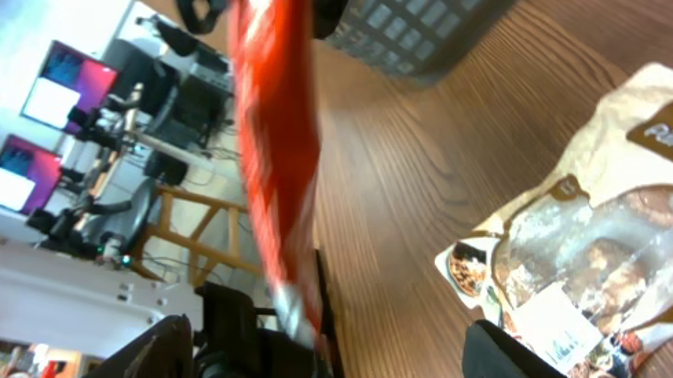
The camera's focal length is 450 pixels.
If this photo were mirrored side-to-side, on which side of centre would the packet near (x=625, y=246) be: left or right? Left.
Hit the packet near (x=625, y=246) sideways toward the nearest side edge of the frame. Which way is that, right or left? Right.
